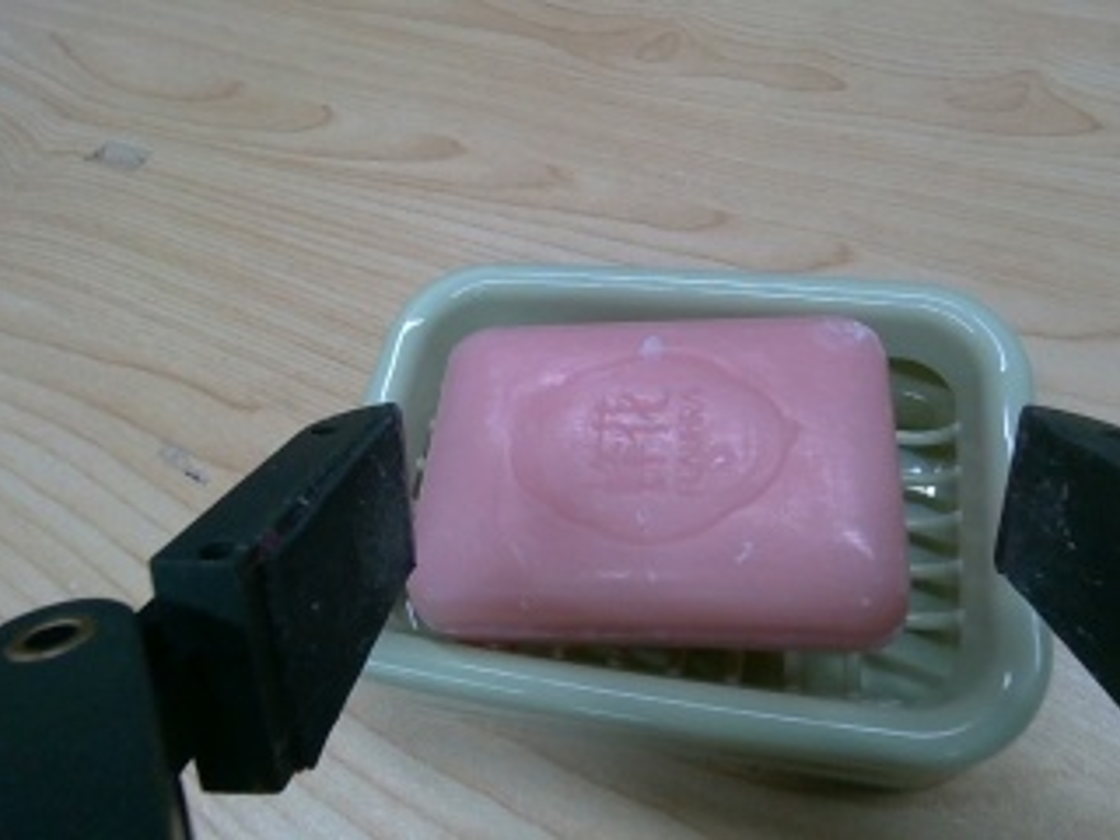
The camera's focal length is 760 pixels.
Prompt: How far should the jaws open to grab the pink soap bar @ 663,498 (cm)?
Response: 5.2 centimeters

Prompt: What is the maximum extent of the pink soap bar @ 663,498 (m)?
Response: 0.074 meters

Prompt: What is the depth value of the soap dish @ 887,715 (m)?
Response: 0.110 meters

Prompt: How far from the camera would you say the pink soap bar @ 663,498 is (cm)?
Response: 11.6 centimeters

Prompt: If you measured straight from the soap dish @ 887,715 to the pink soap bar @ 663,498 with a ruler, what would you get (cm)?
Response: 4.5 centimeters

